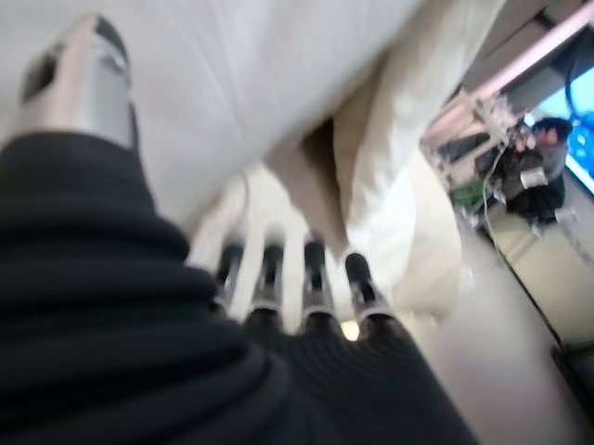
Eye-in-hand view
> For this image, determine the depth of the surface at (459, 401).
1.183 m.
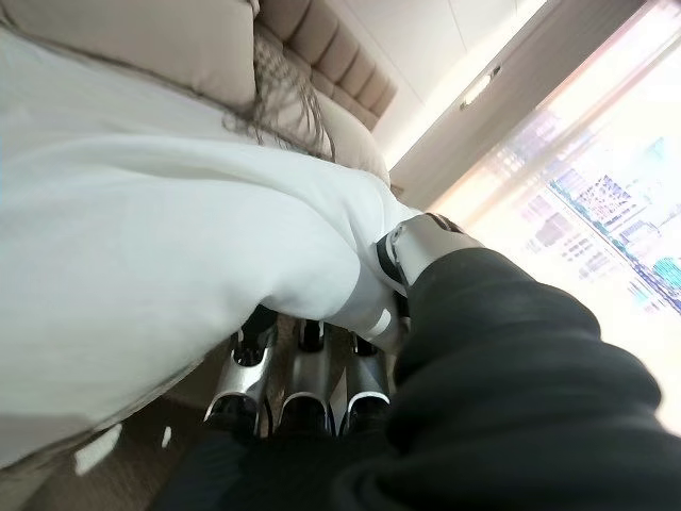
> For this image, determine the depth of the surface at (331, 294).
0.108 m.
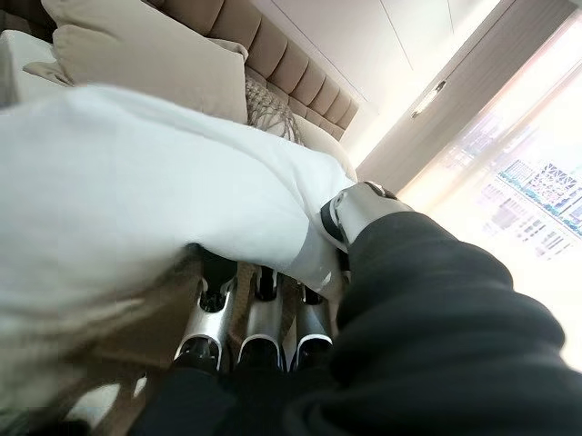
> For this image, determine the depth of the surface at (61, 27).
0.680 m.
